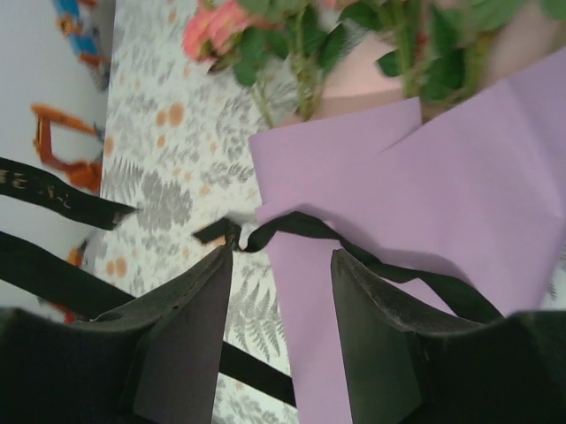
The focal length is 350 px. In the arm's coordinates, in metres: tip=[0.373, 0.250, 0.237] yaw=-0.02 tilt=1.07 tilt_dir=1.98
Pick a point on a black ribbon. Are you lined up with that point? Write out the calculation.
Black ribbon: pixel (469, 304)
Spot straight below the gripper: (418, 242)
Error right in the picture ≈ 0.041 m
Error up in the picture ≈ -0.045 m
Picture right, in the arm's axes = (cos(yaw), sin(yaw)) = (cos(-0.02), sin(-0.02)) = (1.000, -0.020)
Picture up, in the arm's axes = (-sin(yaw), cos(yaw)) = (0.020, 1.000)
Move = error right × picture right + error up × picture up = 0.041 × (1.000, -0.020) + (-0.045) × (0.020, 1.000) = (0.040, -0.046) m
New position = tip + move = (0.373, 0.250) + (0.040, -0.046) = (0.413, 0.204) m
Distance to move = √(0.040² + (-0.046)²) = 0.061 m
Lined up (within 0.02 m)? 0.061 ≥ 0.02, so no
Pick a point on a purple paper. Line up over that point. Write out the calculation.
Purple paper: pixel (325, 143)
Spot straight below the gripper: (418, 242)
Error right in the picture ≈ -0.085 m
Error up in the picture ≈ 0.097 m
Picture right, in the arm's axes = (cos(yaw), sin(yaw)) = (cos(-0.02), sin(-0.02)) = (1.000, -0.020)
Picture up, in the arm's axes = (-sin(yaw), cos(yaw)) = (0.020, 1.000)
Move = error right × picture right + error up × picture up = -0.085 × (1.000, -0.020) + 0.097 × (0.020, 1.000) = (-0.083, 0.099) m
New position = tip + move = (0.373, 0.250) + (-0.083, 0.099) = (0.290, 0.349) m
Distance to move = √((-0.083)² + 0.099²) = 0.129 m
Lined up to begin with (within 0.02 m)? 0.129 ≥ 0.02, so no
